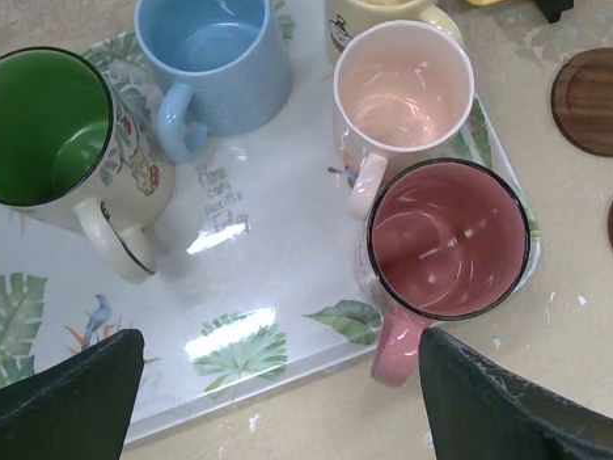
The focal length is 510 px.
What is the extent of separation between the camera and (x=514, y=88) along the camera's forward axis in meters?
0.413

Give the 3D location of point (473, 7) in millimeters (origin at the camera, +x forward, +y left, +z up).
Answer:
(429, -139, 185)

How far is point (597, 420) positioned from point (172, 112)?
1.011 ft

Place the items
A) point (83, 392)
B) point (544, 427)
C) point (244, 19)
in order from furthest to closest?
point (244, 19), point (83, 392), point (544, 427)

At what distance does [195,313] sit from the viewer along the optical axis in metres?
0.387

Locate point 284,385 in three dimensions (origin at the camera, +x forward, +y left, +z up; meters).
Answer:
(0.377, 0.016, -0.117)

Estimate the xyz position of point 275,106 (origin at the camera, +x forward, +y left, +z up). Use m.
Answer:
(0.403, 0.024, 0.096)

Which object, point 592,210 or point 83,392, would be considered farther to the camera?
point 592,210

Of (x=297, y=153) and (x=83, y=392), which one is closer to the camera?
(x=83, y=392)

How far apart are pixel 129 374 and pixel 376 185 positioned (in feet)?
0.694

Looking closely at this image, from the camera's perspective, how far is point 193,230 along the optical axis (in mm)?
399

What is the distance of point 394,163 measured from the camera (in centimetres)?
32.2

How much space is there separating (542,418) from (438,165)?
0.211 metres

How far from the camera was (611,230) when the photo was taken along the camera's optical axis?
38.3 centimetres

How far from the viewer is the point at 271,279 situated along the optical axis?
0.388 metres

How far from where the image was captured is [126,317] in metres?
0.389

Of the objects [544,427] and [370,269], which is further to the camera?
[370,269]

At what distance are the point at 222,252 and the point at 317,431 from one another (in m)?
0.153

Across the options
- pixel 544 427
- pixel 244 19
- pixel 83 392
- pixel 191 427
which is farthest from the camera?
pixel 244 19

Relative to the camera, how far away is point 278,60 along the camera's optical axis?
37.0 centimetres

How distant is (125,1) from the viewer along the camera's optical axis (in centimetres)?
45.1

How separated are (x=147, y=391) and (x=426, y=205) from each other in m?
0.247

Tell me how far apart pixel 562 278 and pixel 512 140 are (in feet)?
0.373
